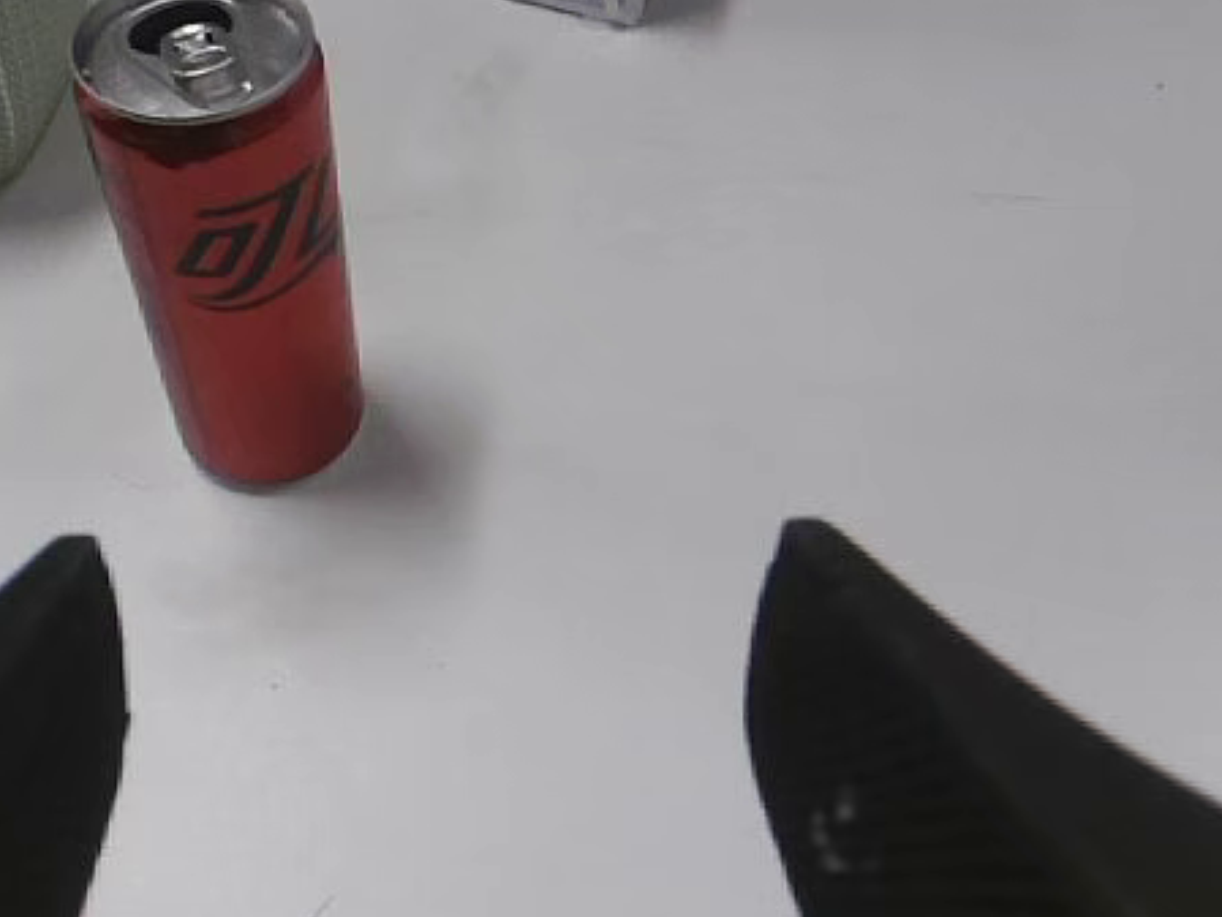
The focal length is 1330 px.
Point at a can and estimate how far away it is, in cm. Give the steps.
Pixel: (197, 61)
Endpoints: (124, 251), (335, 199)
Size in pixels = √((335 - 124)² + (251 - 199)²) = 217 px
True size ≈ 5.1 cm
Distance = focal length · true size / size in pixels = 1330 · 5.1 / 217 = 31.3 cm
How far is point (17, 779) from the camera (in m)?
0.091
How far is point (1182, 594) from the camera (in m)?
0.350
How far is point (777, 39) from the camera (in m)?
0.502
